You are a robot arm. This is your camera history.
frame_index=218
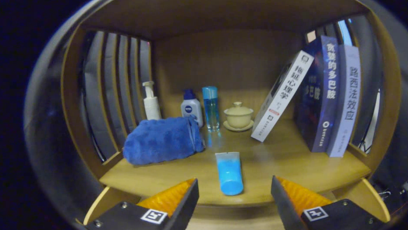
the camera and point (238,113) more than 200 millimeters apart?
yes
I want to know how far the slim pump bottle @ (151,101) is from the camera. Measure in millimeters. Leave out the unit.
406
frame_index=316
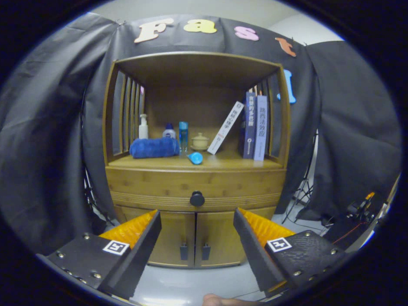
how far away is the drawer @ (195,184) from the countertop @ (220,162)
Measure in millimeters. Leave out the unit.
109
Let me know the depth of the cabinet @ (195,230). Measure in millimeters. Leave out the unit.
379
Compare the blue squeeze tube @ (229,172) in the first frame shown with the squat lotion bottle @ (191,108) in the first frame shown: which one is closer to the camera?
blue squeeze tube
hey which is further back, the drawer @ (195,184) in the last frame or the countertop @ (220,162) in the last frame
countertop
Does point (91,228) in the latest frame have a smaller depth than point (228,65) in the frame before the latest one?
no
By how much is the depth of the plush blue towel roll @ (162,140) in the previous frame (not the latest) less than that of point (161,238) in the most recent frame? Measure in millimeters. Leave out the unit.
117
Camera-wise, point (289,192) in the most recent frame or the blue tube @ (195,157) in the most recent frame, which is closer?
blue tube @ (195,157) in the most recent frame
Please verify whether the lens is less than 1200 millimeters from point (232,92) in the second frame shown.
yes
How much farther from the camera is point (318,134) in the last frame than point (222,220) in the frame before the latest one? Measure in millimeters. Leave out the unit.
652
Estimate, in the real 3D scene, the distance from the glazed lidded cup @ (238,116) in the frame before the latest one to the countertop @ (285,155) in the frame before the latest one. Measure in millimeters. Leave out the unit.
163
